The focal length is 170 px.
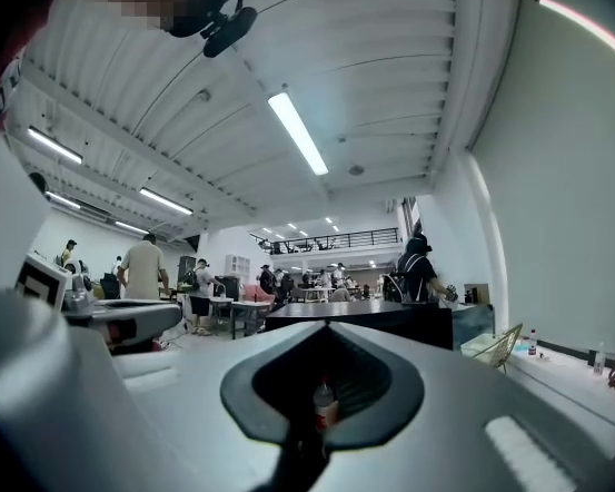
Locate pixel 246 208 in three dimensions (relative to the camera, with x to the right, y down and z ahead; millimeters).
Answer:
(-1438, -858, 3807)

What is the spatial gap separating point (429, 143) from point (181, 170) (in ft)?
12.54

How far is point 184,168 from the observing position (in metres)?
2.38

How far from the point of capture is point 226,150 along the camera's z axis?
2.10 meters

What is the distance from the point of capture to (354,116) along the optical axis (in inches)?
60.20

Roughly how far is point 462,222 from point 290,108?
7.459 ft

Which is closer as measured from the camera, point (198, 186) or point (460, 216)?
point (460, 216)

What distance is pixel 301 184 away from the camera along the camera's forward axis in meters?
2.94

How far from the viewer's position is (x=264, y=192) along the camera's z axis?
10.555ft

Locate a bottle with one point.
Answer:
(324, 406)

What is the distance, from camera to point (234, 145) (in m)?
2.01

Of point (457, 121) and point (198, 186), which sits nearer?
point (457, 121)

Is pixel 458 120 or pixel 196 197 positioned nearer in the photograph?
pixel 458 120

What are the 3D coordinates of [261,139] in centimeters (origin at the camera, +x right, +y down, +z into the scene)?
(-61.9, -136.4, 194.1)

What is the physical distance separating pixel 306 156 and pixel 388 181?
5.715 feet

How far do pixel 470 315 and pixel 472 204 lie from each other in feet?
3.83

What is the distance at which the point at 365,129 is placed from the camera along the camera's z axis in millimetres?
1689

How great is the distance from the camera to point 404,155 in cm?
201.3
